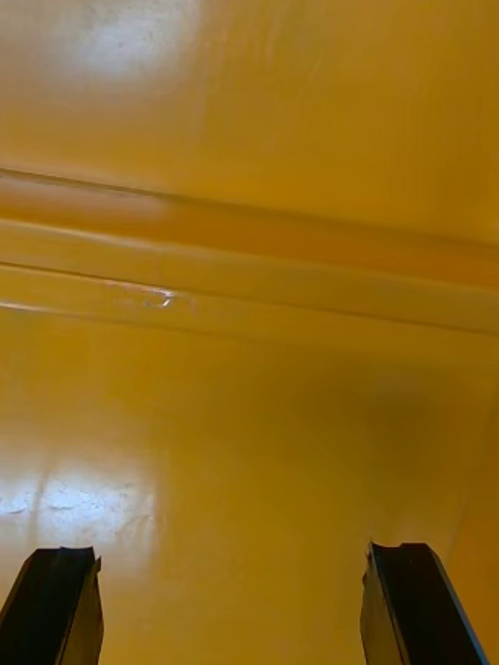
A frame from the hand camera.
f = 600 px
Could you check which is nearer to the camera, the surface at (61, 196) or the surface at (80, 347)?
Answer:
The surface at (61, 196).
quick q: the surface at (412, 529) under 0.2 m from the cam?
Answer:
No.
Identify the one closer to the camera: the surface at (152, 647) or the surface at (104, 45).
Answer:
The surface at (104, 45).
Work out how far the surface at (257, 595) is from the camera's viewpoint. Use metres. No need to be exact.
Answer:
0.32 m.
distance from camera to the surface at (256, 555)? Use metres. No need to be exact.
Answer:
0.31 m.
